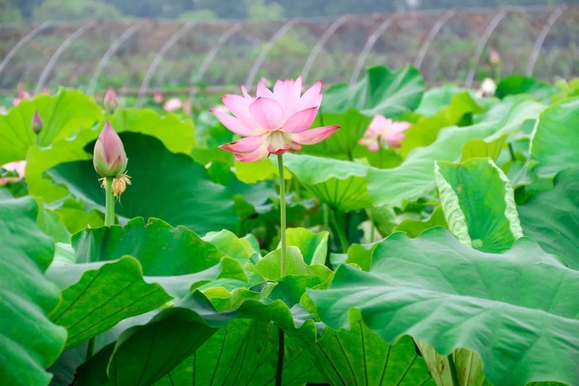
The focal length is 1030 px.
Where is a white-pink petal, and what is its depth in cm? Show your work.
Pixel: (237, 125)
Opposite edges: (209, 110), (260, 135)
Size in the image = √((260 − 209)² + (135 − 110)²) = 57 px
Actual size ≈ 10.1 cm
Depth = focal length × actual size ÷ size in the image = 1030 × 10.1 ÷ 57 = 182.5 cm
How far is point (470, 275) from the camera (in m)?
1.683
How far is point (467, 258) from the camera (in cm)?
171.5
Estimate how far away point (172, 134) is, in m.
3.097
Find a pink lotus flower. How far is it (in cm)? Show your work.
Pixel: (273, 120)
Opposite edges: (229, 128), (319, 106)
Size in the image = √((319 − 229)² + (128 − 106)²) = 93 px
Actual size ≈ 16.5 cm
Depth = focal length × actual size ÷ size in the image = 1030 × 16.5 ÷ 93 = 182.7 cm
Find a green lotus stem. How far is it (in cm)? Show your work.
Pixel: (107, 224)
Opposite edges: (88, 359), (110, 177)
Size in the image = √((110 − 88)² + (359 − 177)²) = 183 px
Actual size ≈ 34.8 cm
Depth = focal length × actual size ÷ size in the image = 1030 × 34.8 ÷ 183 = 195.9 cm
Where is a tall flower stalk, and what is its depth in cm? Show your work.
Pixel: (110, 180)
Opposite edges: (88, 358), (109, 123)
Size in the image = √((109 − 88)² + (358 − 123)²) = 236 px
Actual size ≈ 44.9 cm
Depth = focal length × actual size ÷ size in the image = 1030 × 44.9 ÷ 236 = 196.0 cm
